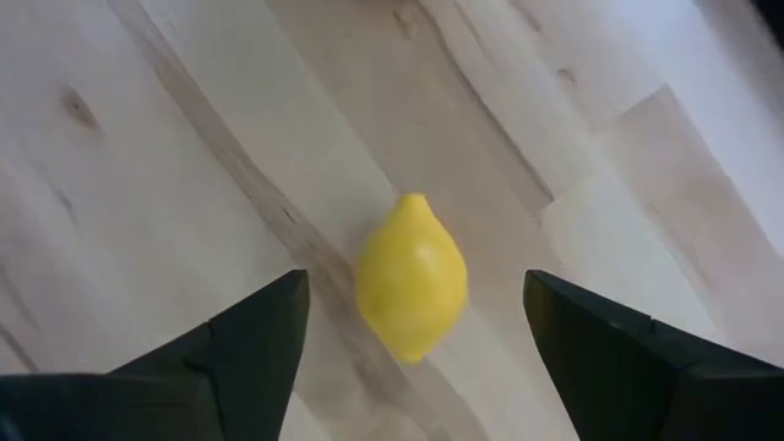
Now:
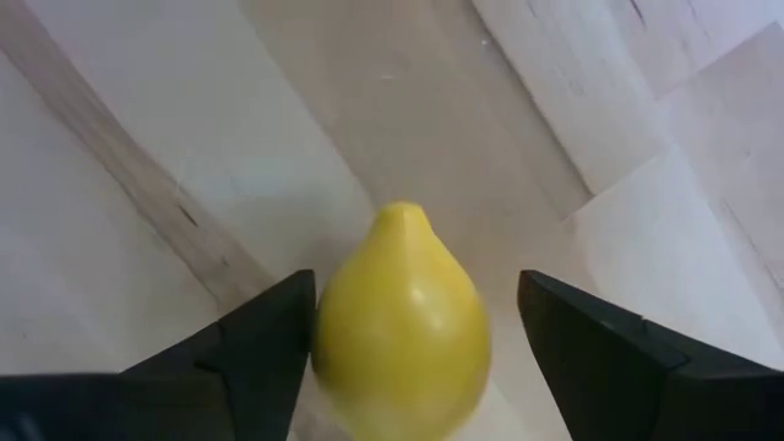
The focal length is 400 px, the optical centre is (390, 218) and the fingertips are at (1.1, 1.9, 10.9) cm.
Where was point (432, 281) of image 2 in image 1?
[429, 244]
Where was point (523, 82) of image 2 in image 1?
[502, 128]
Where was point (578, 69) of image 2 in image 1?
[537, 116]
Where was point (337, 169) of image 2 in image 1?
[381, 181]
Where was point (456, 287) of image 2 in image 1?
[445, 248]
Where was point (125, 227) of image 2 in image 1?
[249, 223]
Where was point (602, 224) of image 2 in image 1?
[561, 219]
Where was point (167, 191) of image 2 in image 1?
[276, 200]
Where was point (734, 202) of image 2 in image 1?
[658, 204]
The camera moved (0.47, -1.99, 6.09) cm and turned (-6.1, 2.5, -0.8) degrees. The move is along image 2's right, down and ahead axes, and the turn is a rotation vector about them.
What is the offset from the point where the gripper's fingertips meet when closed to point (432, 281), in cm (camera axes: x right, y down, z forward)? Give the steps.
Same point in image 1: (429, 244)
Lens distortion: small
With the camera's turn undone = (429, 244) rotated by (6.1, -2.5, 0.8) degrees = (411, 202)
Shift in y = 202 - 281 = -79 px
Pixels from centre = 202 - 218 = -16 px
Depth = (focal length × move down - pixels from centre × move ahead) / shift = (400 × (-1.99) - (-16) × 6.09) / (-79) = (-796 - (-97.44)) / (-79) = -698.56 / (-79) = 8.8 cm
Right of the camera = (x - centre x) × depth / focal length = (432 - 390) × 8.8 / 400 = 0.9 cm
Down from the camera = (y - centre y) × depth / focal length = (281 - 218) × 8.8 / 400 = 1.4 cm
From the fingertips = (right, down, depth) - fingertips = (0.9, 1.4, 8.8) - (1.1, 1.9, 10.9) = (-0.2, -0.5, -2.1) cm
If I closed now, would that point be between the fingertips? maybe
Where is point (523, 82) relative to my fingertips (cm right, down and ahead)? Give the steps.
Same point in image 1: (502, 128)
Lens distortion: small
With the camera's turn undone = (502, 128) rotated by (6.1, -2.5, 0.8) degrees = (488, 85)
Shift in x = 488 - 523 = -35 px
Pixels from centre = 488 - 390 = 98 px
Depth = (focal length × move right - pixels from centre × move ahead) / shift = (400 × 0.47 - 98 × 6.09) / (-35) = (188 - 596.82) / (-35) = -408.82 / (-35) = 11.7 cm
Right of the camera = (x - centre x) × depth / focal length = (523 - 390) × 11.7 / 400 = 3.9 cm
Down from the camera = (y - centre y) × depth / focal length = (82 - 218) × 11.7 / 400 = -4.0 cm
From the fingertips = (right, down, depth) - fingertips = (3.9, -4.0, 11.7) - (1.1, 1.9, 10.9) = (2.8, -5.9, 0.8) cm
If I closed now, would that point be between the fingertips? no
